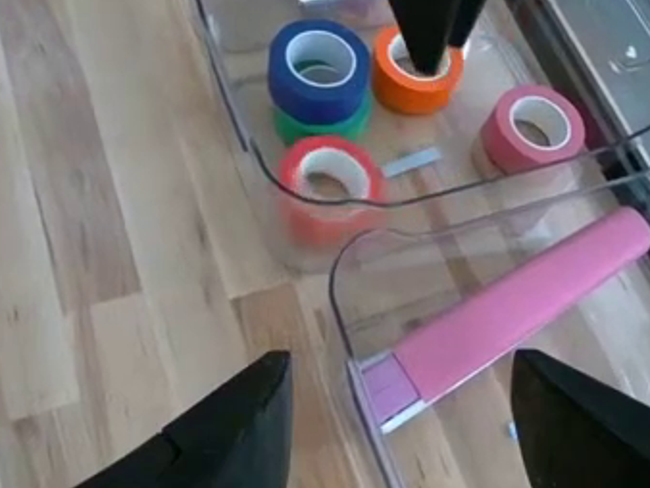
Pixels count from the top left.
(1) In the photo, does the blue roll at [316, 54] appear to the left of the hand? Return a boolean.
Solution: True
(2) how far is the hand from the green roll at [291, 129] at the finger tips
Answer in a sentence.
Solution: The separation between the fingertips and the green roll at [291, 129] measures 30.3 centimetres.
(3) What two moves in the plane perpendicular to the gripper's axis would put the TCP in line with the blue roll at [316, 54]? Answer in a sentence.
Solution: The sideways and vertical offset from the gripper's axis to the blue roll at [316, 54] is 3.1 centimetres to the left and 4.3 centimetres up.
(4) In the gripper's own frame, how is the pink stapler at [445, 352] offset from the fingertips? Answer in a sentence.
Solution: The TCP reaches the pink stapler at [445, 352] after a tool-frame translation of 3.6 centimetres to the right, 8.9 centimetres down and 17.4 centimetres forward.
